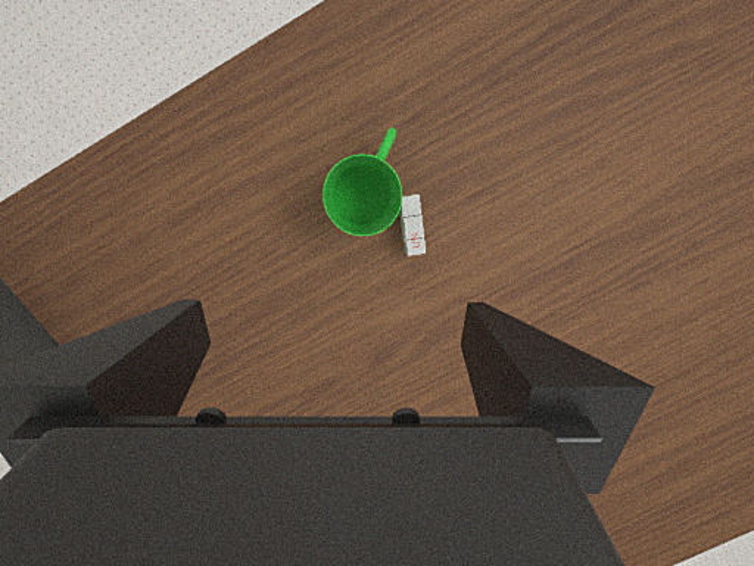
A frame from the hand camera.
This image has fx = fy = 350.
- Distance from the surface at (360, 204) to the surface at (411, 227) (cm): 7.5
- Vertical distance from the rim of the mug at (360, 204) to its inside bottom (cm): 9.9
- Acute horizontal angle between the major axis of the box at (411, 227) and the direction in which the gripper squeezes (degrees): 80
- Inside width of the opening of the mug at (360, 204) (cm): 7.9
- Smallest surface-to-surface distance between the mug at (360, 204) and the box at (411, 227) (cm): 0.8
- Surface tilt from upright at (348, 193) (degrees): 90
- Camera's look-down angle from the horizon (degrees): 75
